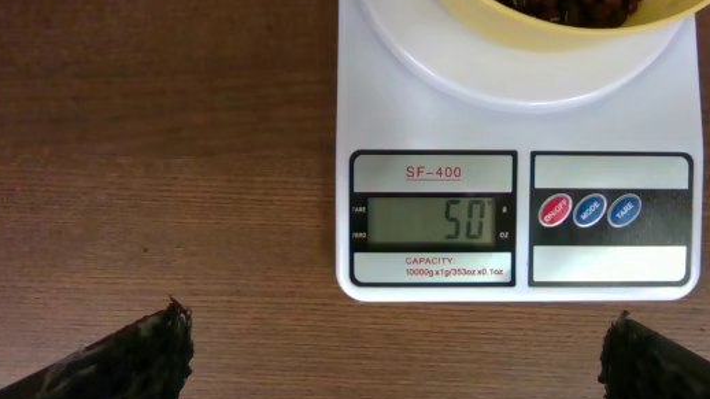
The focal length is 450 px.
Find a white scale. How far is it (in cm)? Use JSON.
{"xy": [514, 119], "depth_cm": 18.3}
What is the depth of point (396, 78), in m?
0.18
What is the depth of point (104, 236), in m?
0.20
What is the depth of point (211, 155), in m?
0.20
